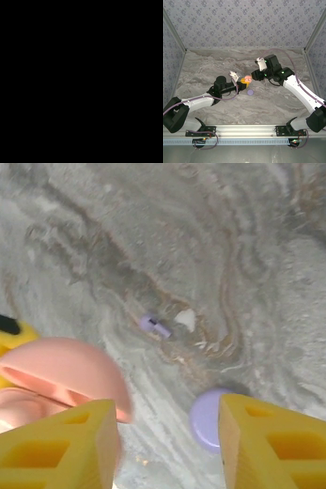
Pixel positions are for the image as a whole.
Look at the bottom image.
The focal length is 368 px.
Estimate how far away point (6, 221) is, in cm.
44.7
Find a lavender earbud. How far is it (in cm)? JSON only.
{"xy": [154, 327], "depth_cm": 33.4}
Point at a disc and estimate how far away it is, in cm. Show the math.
Pixel: (206, 417)
Opposite edges: (201, 444), (213, 389)
Span in pixels = √((213 - 201)² + (444 - 389)²) = 56 px
Physical span ≈ 4.2 cm
Depth = focal length × physical span / span in pixels = 368 × 4.2 / 56 = 27.6 cm
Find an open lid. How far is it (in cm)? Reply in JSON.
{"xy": [63, 372], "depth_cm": 11.1}
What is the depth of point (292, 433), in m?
0.07
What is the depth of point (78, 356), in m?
0.11
